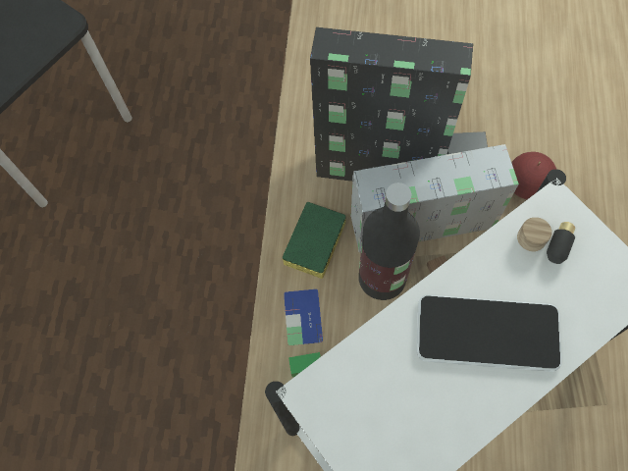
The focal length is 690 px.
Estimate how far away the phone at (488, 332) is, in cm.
71.9
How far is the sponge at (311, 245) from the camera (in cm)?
113.3
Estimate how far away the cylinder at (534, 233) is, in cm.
75.1
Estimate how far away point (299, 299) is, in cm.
107.4
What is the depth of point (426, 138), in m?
0.992
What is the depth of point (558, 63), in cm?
123.0
